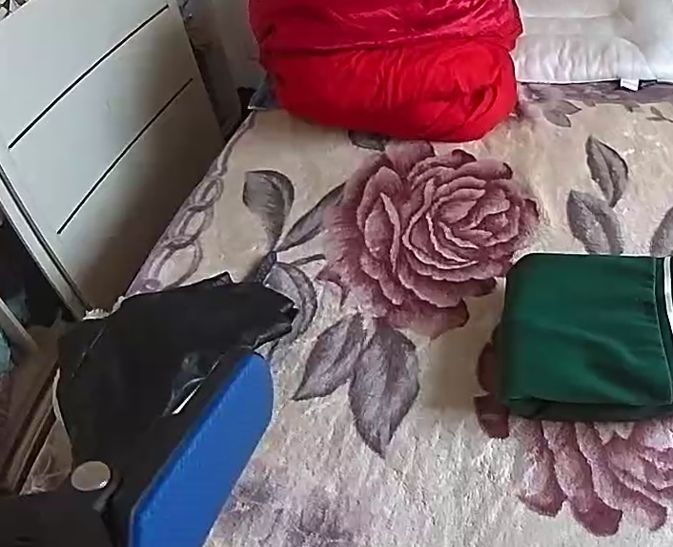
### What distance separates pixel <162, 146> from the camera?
Its depth is about 1.91 m.

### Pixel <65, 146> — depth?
I'd estimate 1.52 m.

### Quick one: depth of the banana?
No banana in view, so I can't say.

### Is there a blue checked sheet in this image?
nope

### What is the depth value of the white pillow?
Depth: 1.27 m.

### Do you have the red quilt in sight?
yep

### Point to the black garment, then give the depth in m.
<171, 344>, 0.91 m

